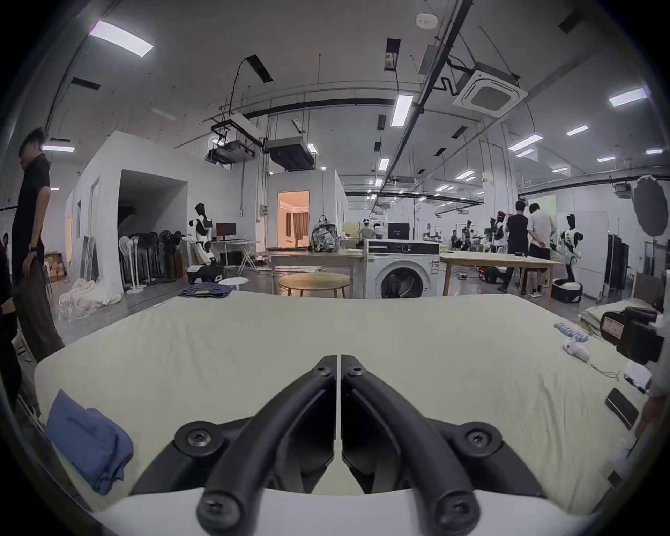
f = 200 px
If you measured straight from the surface at (422, 402) to the surface at (322, 207) with a ruler, what would you get, in cm?
Answer:
636 cm
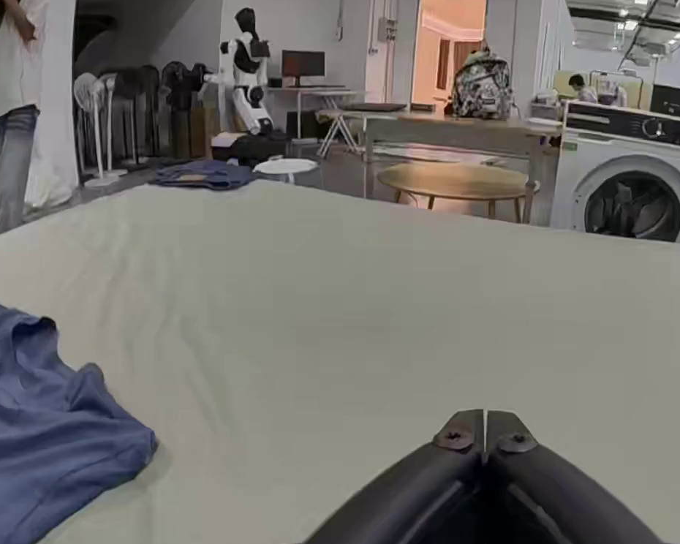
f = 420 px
If you measured straight from the surface at (260, 397) to the surface at (643, 250) with a ruler, what would you get, in cm?
Answer:
76 cm
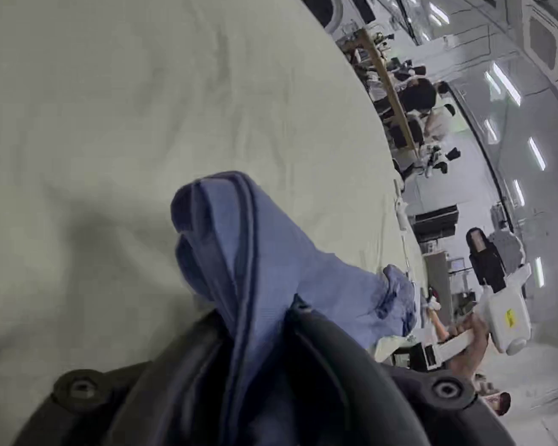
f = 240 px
If you measured straight from the surface at (318, 40) to the surface at (429, 126) with a ruler, what would you get, in cm?
Answer:
345 cm
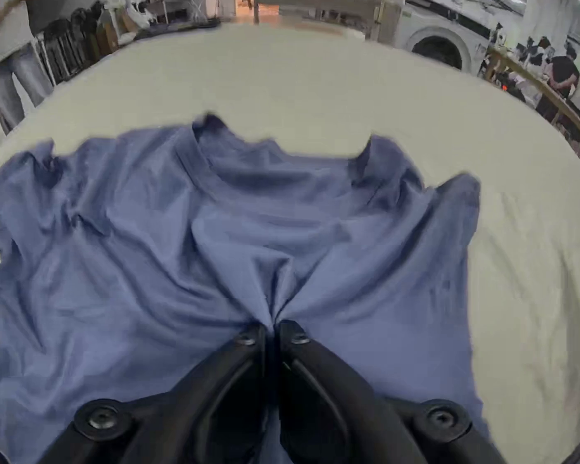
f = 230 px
If you measured straight from the surface at (255, 180) to the surface at (144, 41) with a ruler, what would you get, in cm?
Answer:
77 cm
